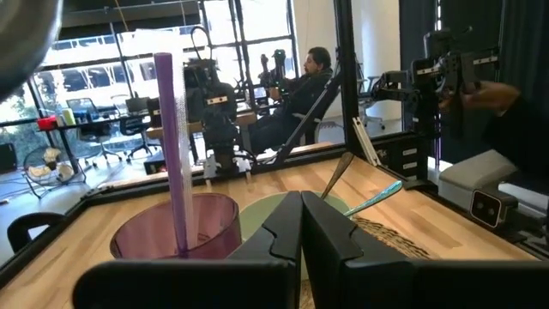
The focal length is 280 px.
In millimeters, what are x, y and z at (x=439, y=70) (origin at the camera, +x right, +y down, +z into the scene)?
(404, -213, 681)

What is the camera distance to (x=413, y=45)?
8.278 ft

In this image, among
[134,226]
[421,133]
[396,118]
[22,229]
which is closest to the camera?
[134,226]

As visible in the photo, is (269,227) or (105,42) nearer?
(269,227)

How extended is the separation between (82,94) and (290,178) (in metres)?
4.59

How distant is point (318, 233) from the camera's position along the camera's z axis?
0.251 feet

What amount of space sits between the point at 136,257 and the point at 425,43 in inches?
32.30

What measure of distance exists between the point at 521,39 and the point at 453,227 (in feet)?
6.81

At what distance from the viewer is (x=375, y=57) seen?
3591 mm

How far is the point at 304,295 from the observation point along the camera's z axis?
33.0cm

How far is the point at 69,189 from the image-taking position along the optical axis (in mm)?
3618

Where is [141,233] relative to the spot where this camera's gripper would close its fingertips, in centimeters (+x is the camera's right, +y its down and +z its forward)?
(-11.7, 4.2, 10.9)

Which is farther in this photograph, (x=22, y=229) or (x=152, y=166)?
(x=152, y=166)

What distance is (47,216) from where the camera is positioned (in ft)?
1.95

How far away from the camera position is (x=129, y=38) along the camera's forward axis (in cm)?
413.2

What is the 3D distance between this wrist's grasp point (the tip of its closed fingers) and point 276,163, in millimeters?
668

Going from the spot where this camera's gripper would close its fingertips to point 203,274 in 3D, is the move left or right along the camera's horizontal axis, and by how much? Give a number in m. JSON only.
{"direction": "left", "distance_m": 0.019}

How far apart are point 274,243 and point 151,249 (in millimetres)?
191

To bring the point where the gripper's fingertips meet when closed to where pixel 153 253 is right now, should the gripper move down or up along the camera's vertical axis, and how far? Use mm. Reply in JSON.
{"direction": "down", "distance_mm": 58}

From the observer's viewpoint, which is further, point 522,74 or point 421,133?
point 522,74

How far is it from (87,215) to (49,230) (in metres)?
0.09

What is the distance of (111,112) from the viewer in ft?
13.77

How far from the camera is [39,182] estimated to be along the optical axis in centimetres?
385.6

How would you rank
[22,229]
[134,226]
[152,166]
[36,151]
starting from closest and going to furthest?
[134,226] → [22,229] → [152,166] → [36,151]

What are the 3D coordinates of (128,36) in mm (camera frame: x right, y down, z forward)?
(-2219, -1808, 4125)

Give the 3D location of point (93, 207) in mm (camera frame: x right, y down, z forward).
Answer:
(-474, 130, 712)

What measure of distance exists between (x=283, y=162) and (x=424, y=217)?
15.86 inches
